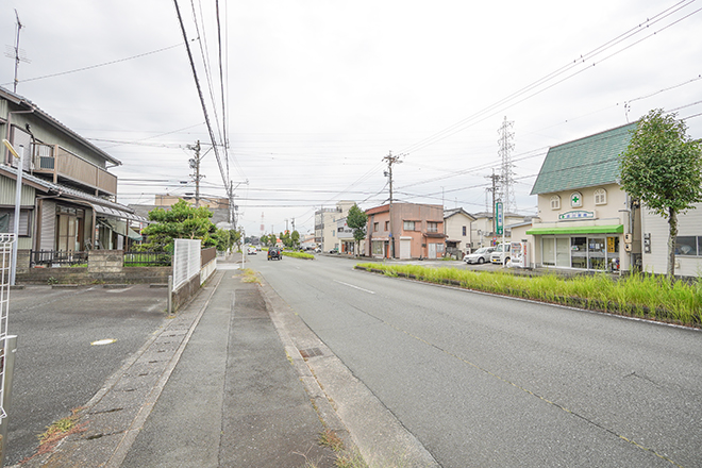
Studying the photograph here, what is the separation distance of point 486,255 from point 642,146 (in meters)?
21.9

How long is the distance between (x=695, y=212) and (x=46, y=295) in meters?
24.9

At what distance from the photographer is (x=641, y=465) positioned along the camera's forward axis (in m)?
2.52

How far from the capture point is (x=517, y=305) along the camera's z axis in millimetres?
9062

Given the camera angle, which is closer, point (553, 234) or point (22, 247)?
point (22, 247)

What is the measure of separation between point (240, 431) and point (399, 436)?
146 centimetres

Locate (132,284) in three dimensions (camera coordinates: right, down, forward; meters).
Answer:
(-8.00, 1.85, 11.88)

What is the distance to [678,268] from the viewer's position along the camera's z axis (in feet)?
49.5

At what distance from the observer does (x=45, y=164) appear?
1445cm

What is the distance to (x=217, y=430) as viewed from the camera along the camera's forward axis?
118 inches

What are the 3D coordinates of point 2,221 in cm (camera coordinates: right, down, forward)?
(-1308, -46, 1219)

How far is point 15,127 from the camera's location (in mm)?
13484

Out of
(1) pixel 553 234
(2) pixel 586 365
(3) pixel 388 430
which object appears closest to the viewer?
(3) pixel 388 430

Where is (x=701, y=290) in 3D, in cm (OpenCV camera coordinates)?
(738, 120, 683)

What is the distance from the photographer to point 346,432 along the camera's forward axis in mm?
3039

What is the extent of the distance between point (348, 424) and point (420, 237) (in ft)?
133

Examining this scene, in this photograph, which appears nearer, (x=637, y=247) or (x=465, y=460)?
(x=465, y=460)

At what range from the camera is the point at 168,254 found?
12.4 metres

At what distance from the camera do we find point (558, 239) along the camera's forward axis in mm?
22219

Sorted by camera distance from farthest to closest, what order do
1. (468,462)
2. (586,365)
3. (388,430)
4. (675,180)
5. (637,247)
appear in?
1. (637,247)
2. (675,180)
3. (586,365)
4. (388,430)
5. (468,462)

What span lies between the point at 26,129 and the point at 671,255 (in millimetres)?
25311

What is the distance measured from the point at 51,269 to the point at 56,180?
250 inches

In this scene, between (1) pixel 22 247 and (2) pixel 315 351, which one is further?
(1) pixel 22 247
